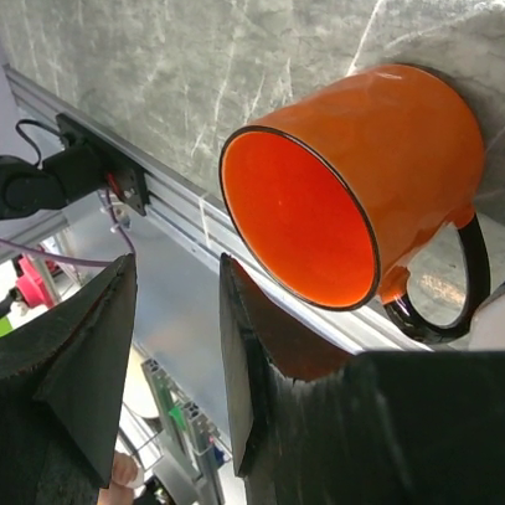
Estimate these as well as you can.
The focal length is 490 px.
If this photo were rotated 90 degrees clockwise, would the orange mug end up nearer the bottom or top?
bottom

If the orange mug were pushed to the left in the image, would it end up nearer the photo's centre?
yes

